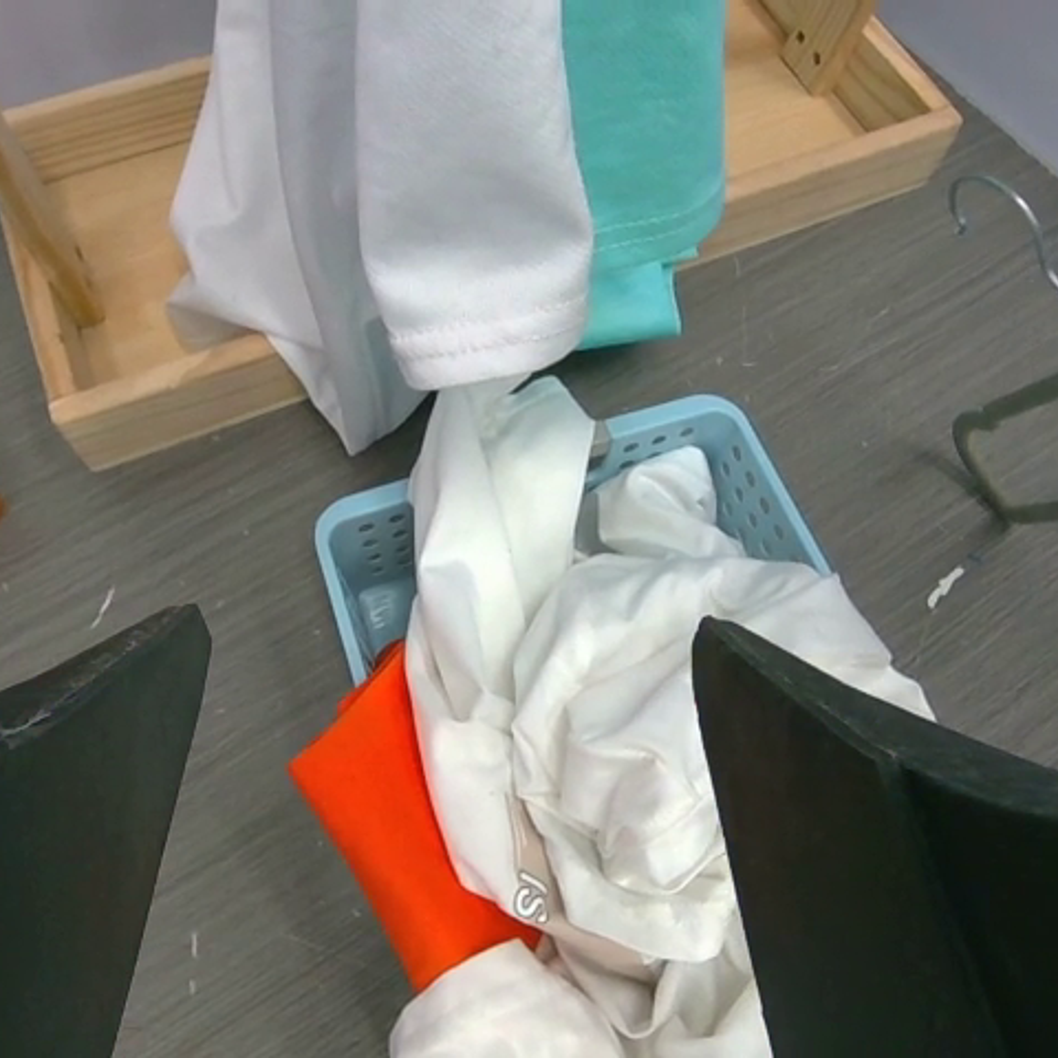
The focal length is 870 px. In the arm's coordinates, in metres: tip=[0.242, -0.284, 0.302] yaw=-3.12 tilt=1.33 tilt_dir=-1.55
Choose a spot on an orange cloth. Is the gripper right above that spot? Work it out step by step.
Orange cloth: pixel (360, 776)
Spot straight below the gripper: (447, 797)
Gap right in the picture ≈ -0.032 m
Gap up in the picture ≈ 0.007 m
Picture right, in the arm's axes = (cos(yaw), sin(yaw)) = (cos(-3.12), sin(-3.12)) = (-1.000, -0.022)
Picture up, in the arm's axes = (-sin(yaw), cos(yaw)) = (0.022, -1.000)
Move = gap right × picture right + gap up × picture up = -0.032 × (-1.000, -0.022) + 0.007 × (0.022, -1.000) = (0.032, -0.006) m
Goal = tip + move = (0.242, -0.284) + (0.032, -0.006) = (0.274, -0.290) m
Distance to move = √(0.032² + (-0.006)²) = 0.033 m
Lined up (within 0.02 m)? 0.033 ≥ 0.02, so no
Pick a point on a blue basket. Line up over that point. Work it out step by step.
Blue basket: pixel (364, 530)
Spot straight below the gripper: (447, 797)
Gap right in the picture ≈ -0.039 m
Gap up in the picture ≈ 0.125 m
Picture right, in the arm's axes = (cos(yaw), sin(yaw)) = (cos(-3.12), sin(-3.12)) = (-1.000, -0.022)
Picture up, in the arm's axes = (-sin(yaw), cos(yaw)) = (0.022, -1.000)
Move = gap right × picture right + gap up × picture up = -0.039 × (-1.000, -0.022) + 0.125 × (0.022, -1.000) = (0.042, -0.124) m
Goal = tip + move = (0.242, -0.284) + (0.042, -0.124) = (0.284, -0.408) m
Distance to move = √(0.042² + (-0.124)²) = 0.131 m
Lined up before the move (within 0.02 m)? 0.131 ≥ 0.02, so no
